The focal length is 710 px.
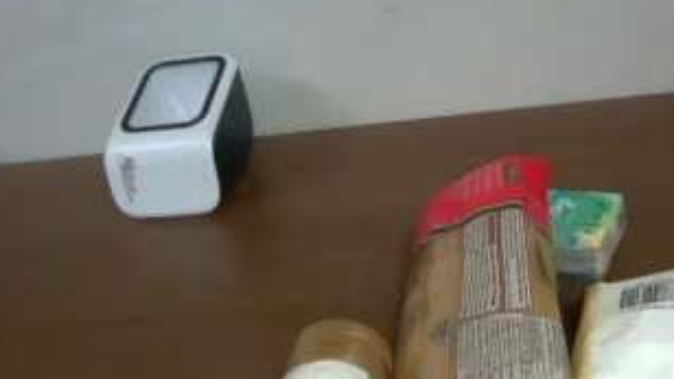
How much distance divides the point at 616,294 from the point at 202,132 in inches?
13.00

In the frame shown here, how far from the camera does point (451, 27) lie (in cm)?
58.4

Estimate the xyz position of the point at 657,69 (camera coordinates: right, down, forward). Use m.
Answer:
(0.264, -0.099, 0.567)

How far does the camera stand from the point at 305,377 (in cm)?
28.9

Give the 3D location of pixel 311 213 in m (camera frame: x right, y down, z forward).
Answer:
(-0.017, 0.018, 0.522)

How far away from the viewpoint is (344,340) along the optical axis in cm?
30.3

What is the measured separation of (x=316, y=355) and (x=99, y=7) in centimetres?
45.5

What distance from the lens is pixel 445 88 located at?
2.012ft

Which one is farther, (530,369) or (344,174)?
(344,174)

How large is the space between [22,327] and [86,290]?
0.147 ft

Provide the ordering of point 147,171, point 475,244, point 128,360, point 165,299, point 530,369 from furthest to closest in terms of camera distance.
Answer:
1. point 147,171
2. point 165,299
3. point 128,360
4. point 475,244
5. point 530,369

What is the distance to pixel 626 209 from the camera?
17.52 inches

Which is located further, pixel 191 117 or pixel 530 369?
pixel 191 117

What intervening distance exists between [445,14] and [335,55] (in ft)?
0.332

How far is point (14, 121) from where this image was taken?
0.720 metres

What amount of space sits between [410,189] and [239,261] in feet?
0.442

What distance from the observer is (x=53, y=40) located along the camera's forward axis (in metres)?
0.665

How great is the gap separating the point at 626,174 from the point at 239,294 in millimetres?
274

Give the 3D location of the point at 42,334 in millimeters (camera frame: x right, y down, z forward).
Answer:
(-183, 90, 454)

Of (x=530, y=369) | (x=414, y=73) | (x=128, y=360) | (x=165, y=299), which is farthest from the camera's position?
(x=414, y=73)

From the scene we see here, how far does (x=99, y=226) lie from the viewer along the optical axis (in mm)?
572

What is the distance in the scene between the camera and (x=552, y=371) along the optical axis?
10.46 inches

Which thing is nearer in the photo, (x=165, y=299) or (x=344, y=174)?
(x=165, y=299)
